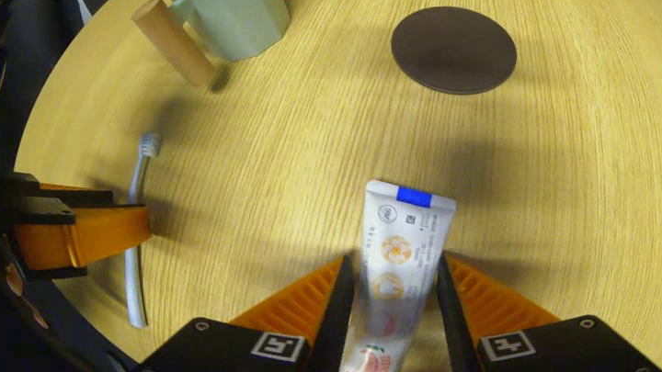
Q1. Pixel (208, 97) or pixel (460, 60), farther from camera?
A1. That would be pixel (208, 97).

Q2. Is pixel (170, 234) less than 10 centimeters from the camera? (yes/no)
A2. no

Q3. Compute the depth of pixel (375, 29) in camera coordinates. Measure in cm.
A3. That's 19.7 centimeters.

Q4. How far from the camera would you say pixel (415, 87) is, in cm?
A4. Around 17.8 centimeters.

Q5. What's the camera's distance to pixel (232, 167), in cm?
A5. About 19.4 centimeters.

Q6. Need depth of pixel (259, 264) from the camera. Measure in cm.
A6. Pixel (259, 264) sits about 17.4 centimeters away.

